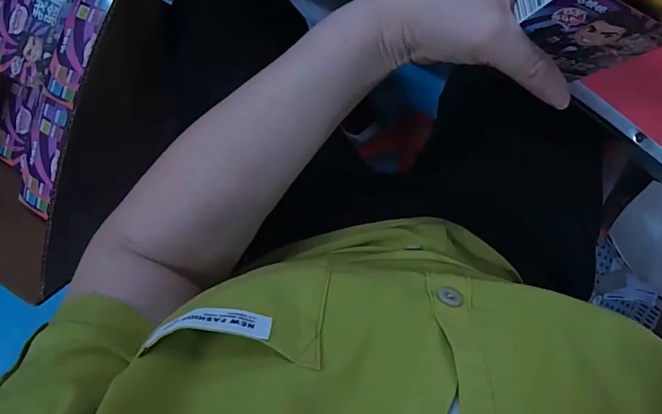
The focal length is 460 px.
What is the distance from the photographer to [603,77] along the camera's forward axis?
1.045 meters

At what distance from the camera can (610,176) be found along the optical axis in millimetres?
742

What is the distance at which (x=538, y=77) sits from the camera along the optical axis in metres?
0.199

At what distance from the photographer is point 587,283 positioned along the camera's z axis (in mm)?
387

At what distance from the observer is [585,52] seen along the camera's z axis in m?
0.206

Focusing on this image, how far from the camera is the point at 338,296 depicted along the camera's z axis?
0.198m
